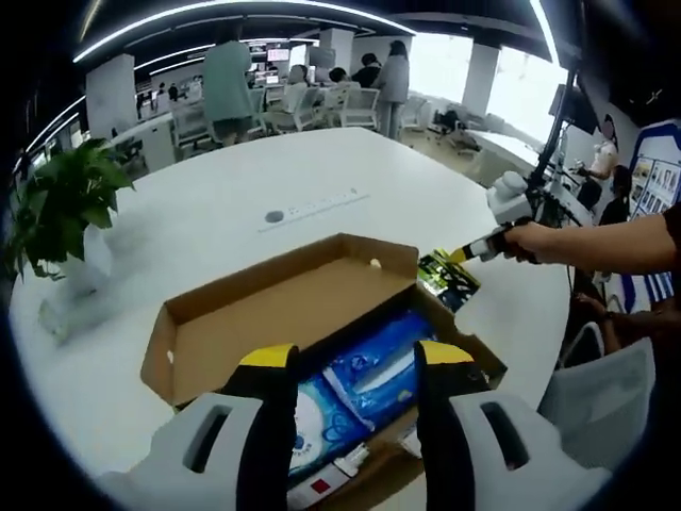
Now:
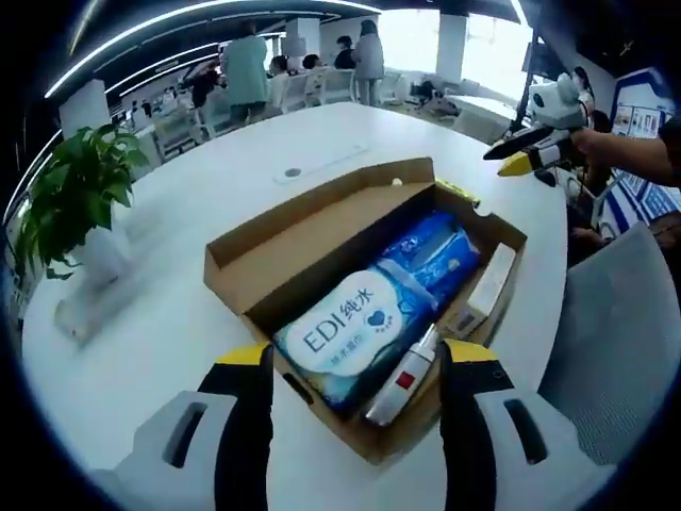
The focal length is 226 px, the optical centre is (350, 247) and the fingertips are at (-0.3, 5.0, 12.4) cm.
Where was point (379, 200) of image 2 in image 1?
[343, 294]
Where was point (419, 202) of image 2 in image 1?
[389, 306]
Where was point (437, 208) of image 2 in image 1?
[414, 307]
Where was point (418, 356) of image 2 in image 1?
[338, 469]
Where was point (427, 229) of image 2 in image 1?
[390, 340]
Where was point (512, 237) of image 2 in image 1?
[489, 364]
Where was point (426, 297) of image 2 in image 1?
[361, 423]
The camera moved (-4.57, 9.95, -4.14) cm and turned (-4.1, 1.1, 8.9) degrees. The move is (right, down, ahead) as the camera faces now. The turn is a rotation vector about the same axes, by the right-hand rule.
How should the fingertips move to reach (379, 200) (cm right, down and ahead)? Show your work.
In image 1: (343, 294)
Lens distortion: small
Without the rotation = (343, 294) rotated by (4.1, -1.1, -8.9) degrees = (345, 278)
Disparity in y = 278 - 200 = 78 px
Pixels from centre = 278 - 247 = 31 px
Depth = (focal length × move down - pixels from centre × move ahead) / disparity = (226 × 9.95 - 31 × (-4.14)) / 78 = (2248.7 - (-128.34)) / 78 = 2377.04 / 78 = 30.5 cm
Right of the camera = (x - centre x) × depth / focal length = (379 - 350) × 30.5 / 226 = 3.9 cm
Down from the camera = (y - centre y) × depth / focal length = (200 - 247) × 30.5 / 226 = -6.3 cm
Offset = (right, down, depth) - fingertips = (3.9, -6.3, 30.5) - (-0.3, 5.0, 12.4) = (4.2, -11.3, 18.1) cm
Would the fingertips close on that exact spot? no
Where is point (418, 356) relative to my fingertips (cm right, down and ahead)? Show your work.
In image 1: (338, 469)
Lens distortion: too large to triangulate
Estimated depth ≈ 19.2 cm
Right of the camera ≈ 6.5 cm
Down from the camera ≈ 10.5 cm
Offset = (right, down, depth) - fingertips = (6.5, 10.5, 19.2) - (-0.3, 5.0, 12.4) = (6.8, 5.5, 6.8) cm
Would the fingertips close on that exact spot? no
